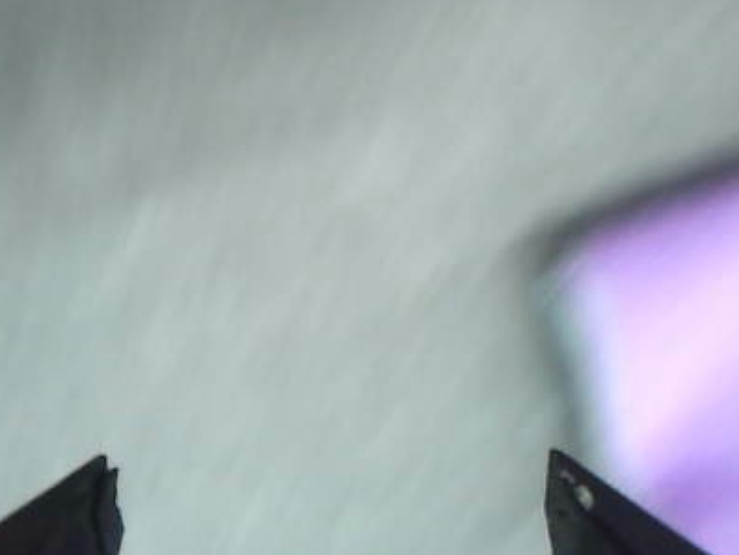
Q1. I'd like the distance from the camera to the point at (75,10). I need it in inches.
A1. 8.4 in.

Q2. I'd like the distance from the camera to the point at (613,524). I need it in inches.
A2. 4.2 in.

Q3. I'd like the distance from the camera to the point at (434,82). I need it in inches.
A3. 8.8 in.

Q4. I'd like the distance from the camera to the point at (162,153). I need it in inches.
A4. 8.8 in.

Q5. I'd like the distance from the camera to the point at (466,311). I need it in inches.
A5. 9.4 in.

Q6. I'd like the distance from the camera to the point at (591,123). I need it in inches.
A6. 9.0 in.

